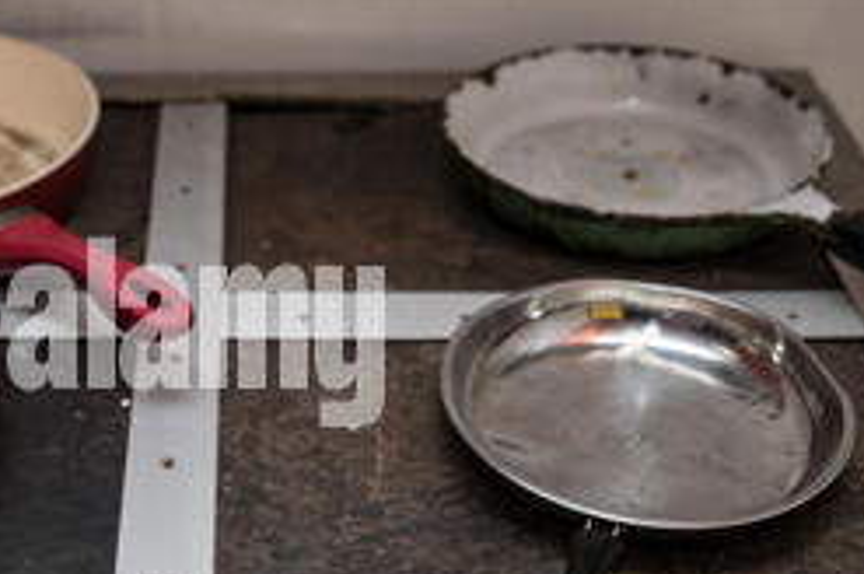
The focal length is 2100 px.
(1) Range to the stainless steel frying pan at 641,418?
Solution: 1168 millimetres.
